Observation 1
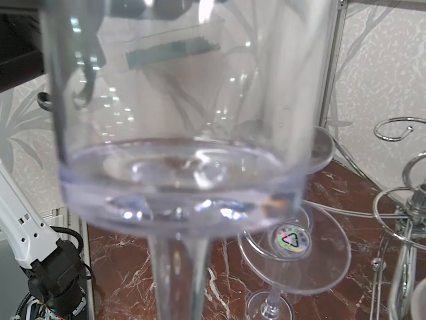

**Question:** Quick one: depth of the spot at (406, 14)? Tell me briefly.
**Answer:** Estimated at 69.8 centimetres.

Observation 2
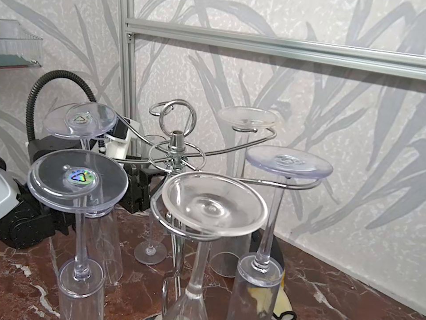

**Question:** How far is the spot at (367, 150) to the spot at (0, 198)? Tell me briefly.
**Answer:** 62.5 centimetres

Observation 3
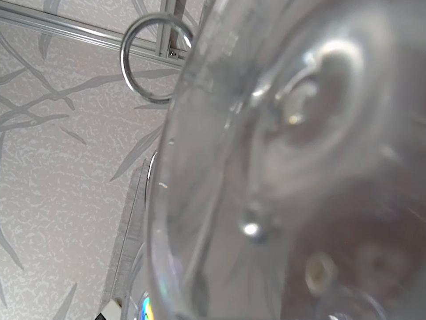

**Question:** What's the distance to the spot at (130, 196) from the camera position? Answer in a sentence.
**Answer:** It's 70.8 centimetres away.

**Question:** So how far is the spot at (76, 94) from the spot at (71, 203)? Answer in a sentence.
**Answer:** I'd say 26.1 centimetres.

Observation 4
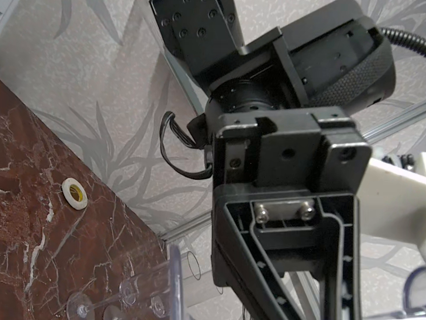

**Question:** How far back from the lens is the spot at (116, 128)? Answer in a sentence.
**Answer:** The depth is 80.6 centimetres.

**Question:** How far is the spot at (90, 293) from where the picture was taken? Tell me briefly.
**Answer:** Roughly 55.8 centimetres from the viewpoint.

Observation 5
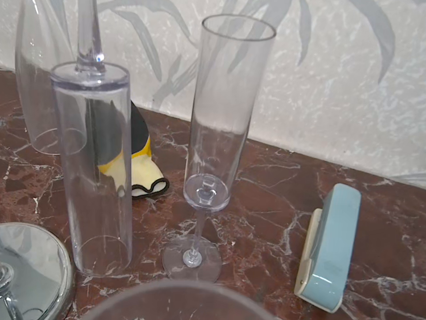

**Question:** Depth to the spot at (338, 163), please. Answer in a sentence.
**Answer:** Its depth is about 61.5 centimetres.

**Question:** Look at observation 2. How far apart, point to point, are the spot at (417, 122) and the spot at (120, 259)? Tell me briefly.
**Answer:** approx 58.2 centimetres

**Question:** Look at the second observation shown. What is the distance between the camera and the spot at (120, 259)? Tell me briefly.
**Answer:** 56.6 centimetres, roughly.

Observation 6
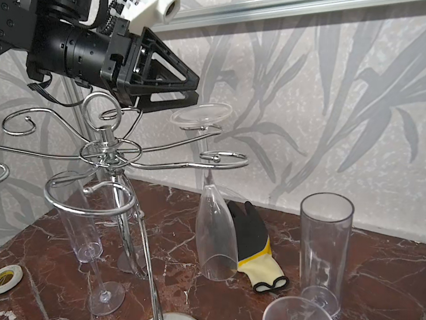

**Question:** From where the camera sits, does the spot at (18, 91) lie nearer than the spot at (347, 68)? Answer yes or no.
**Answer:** No.

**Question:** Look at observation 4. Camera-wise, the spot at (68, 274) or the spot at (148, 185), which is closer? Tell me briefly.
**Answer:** Going with the spot at (68, 274).

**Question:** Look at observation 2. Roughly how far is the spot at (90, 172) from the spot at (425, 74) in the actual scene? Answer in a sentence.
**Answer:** It's about 51.5 centimetres.

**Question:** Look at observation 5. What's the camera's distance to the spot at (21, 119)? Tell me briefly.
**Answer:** Around 48.4 centimetres.

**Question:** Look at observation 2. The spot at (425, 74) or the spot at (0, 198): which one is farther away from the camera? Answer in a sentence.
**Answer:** The spot at (425, 74) is more distant.

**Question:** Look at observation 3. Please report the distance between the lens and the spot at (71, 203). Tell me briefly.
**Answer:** Depth: 66.8 centimetres.

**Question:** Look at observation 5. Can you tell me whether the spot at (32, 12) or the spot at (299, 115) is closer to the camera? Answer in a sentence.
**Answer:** The closer one is the spot at (32, 12).

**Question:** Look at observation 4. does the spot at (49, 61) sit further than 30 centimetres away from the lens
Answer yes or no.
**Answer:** Yes.

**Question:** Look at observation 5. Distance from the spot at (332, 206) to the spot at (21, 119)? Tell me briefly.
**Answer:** Looks like 49.8 centimetres.

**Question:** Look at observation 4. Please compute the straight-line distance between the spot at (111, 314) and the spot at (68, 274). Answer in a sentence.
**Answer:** I get 13.0 centimetres.

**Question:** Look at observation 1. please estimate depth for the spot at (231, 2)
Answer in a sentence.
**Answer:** That's 9.1 centimetres.

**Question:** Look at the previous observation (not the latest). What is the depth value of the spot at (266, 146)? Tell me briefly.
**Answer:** 56.5 centimetres from the camera.

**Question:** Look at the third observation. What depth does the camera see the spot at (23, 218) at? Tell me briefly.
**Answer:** Somewhere near 63.0 centimetres.

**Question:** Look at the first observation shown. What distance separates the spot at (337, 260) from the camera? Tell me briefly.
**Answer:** 19.2 centimetres or so.

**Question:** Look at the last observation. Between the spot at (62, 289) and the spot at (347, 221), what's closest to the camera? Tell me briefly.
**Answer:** the spot at (347, 221)

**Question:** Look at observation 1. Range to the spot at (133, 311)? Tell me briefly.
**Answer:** 51.6 centimetres.

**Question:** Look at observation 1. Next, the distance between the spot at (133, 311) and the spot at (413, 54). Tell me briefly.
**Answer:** About 74.3 centimetres apart.

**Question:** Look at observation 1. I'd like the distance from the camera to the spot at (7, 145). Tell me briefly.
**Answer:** Maybe 65.7 centimetres.

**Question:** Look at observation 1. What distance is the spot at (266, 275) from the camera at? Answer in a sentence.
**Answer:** That's 18.2 centimetres.

